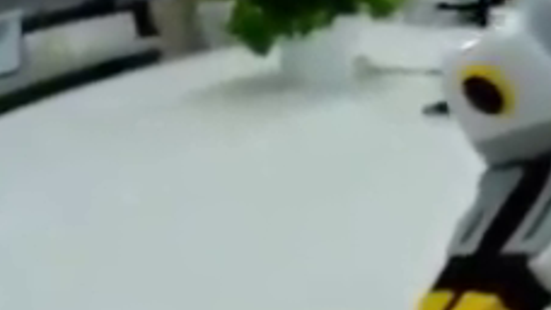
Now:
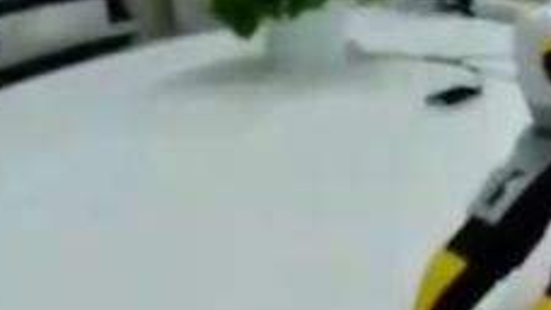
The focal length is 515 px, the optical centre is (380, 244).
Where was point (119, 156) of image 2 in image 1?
[145, 162]
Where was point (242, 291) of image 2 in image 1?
[240, 267]
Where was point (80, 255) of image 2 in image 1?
[111, 241]
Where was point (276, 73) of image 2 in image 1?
[291, 89]
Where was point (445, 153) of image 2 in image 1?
[437, 164]
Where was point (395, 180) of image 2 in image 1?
[381, 180]
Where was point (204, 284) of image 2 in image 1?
[210, 262]
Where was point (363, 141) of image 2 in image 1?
[359, 148]
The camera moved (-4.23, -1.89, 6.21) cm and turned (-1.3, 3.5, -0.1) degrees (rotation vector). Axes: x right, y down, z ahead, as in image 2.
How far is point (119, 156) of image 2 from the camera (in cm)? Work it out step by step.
Same point in image 1: (145, 162)
Lens distortion: too large to triangulate
Estimated depth ~ 47.2 cm
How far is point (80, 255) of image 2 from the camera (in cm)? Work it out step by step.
Same point in image 1: (111, 241)
Lens distortion: too large to triangulate
Estimated depth ~ 31.4 cm
